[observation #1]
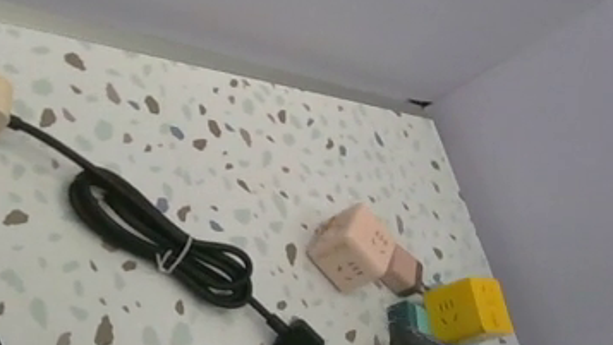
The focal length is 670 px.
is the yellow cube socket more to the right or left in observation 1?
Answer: right
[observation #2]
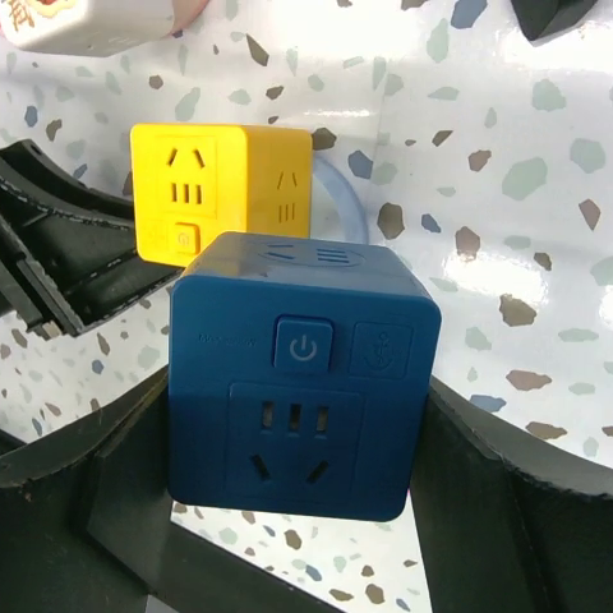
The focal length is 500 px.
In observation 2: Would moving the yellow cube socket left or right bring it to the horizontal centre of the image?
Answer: right
